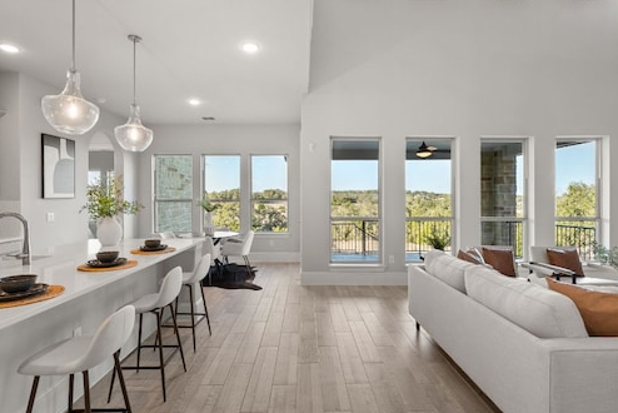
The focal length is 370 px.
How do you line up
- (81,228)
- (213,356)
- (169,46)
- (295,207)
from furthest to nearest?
(295,207)
(81,228)
(169,46)
(213,356)

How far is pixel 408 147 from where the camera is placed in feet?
19.3

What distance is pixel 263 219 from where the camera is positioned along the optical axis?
7694 millimetres

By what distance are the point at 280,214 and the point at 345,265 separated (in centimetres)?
240

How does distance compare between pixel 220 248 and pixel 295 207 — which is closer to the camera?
pixel 220 248

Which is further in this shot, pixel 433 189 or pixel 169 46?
pixel 433 189

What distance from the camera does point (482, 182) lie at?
582 cm

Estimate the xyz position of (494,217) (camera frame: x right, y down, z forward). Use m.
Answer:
(2.92, 0.17, 5.88)

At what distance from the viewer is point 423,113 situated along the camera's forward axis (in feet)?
18.7

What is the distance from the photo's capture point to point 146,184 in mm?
7598

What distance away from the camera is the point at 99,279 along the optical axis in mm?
2045

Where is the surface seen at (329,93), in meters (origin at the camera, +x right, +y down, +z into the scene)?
(0.31, -1.72, 5.61)

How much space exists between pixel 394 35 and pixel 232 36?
10.2ft

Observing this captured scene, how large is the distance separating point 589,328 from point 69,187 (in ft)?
19.7

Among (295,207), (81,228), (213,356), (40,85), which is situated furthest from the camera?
(295,207)

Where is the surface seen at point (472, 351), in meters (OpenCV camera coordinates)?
(1.06, 0.94, 2.44)

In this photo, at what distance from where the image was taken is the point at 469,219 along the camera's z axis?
573cm

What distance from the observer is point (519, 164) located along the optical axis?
19.4ft

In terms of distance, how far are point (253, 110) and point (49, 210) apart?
343 cm

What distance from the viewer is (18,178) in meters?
4.40

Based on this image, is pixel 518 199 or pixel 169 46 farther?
pixel 518 199

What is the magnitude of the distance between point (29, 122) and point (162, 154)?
314cm

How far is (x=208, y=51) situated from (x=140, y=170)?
4.52 meters
